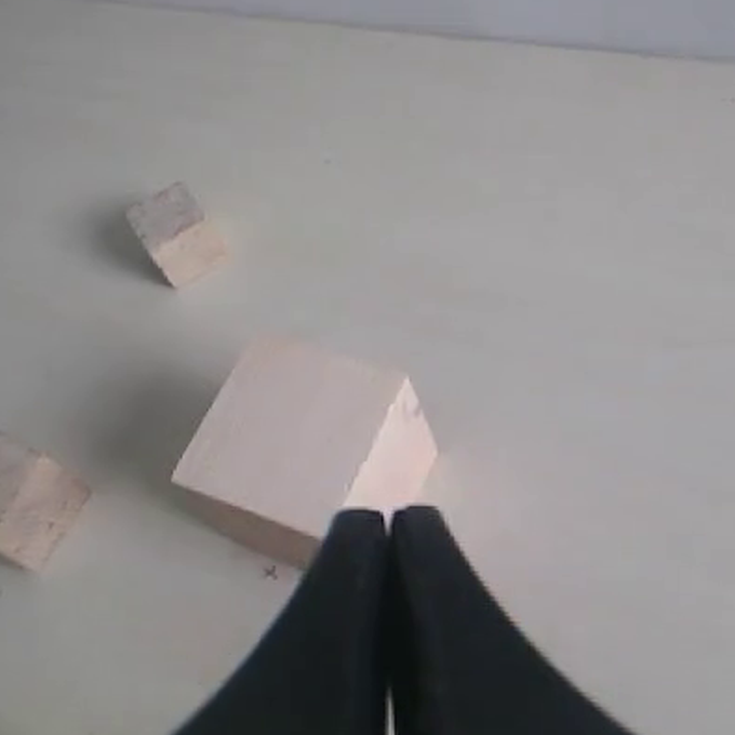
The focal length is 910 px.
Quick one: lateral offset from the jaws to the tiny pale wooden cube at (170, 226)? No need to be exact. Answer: 117 mm to the left
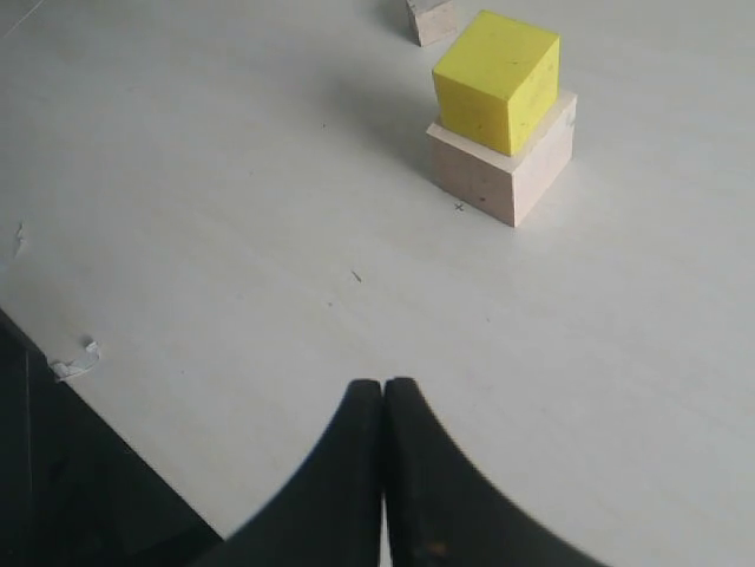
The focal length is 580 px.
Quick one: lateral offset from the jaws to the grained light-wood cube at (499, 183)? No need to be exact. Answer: 95 mm to the right
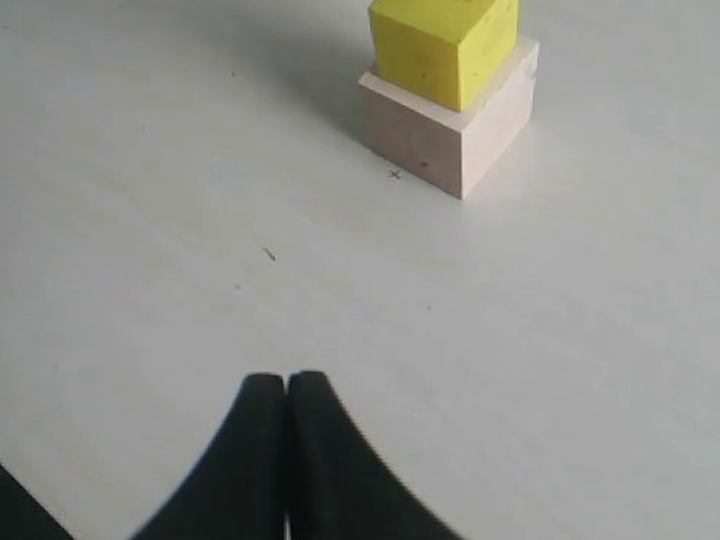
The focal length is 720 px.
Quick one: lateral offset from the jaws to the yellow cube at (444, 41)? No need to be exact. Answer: 91 mm to the right
